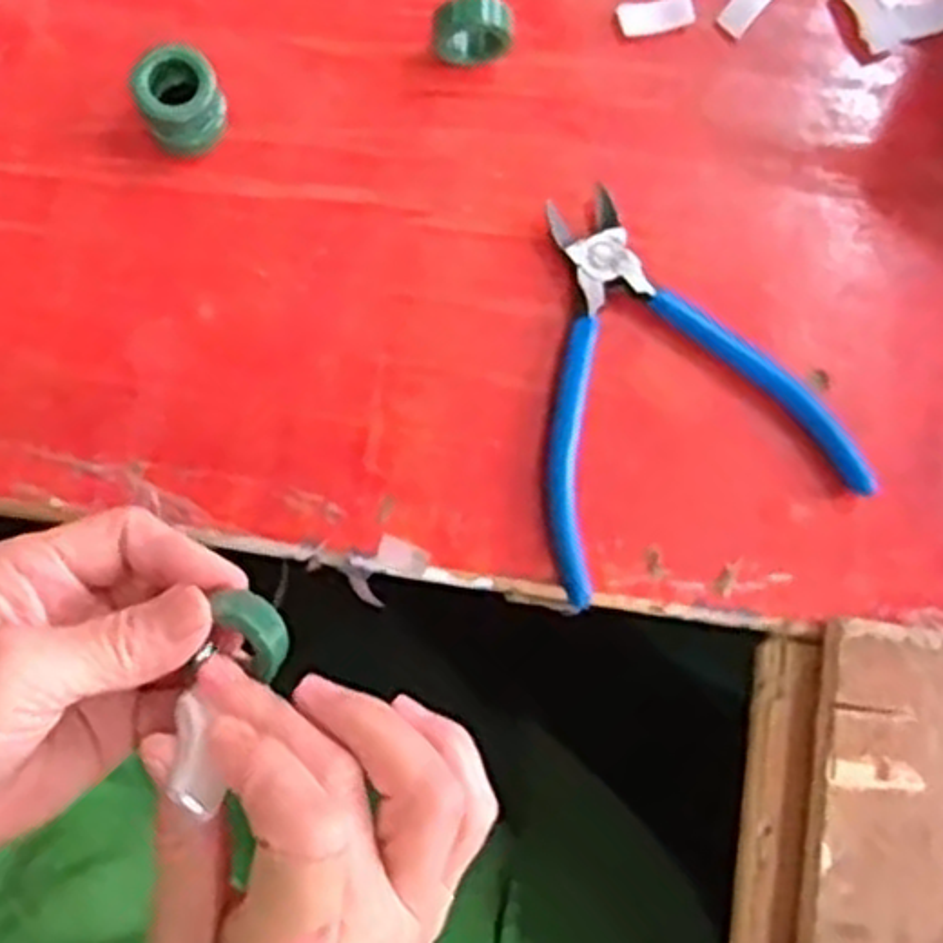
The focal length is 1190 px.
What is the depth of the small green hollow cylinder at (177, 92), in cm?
45.0
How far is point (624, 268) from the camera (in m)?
0.436
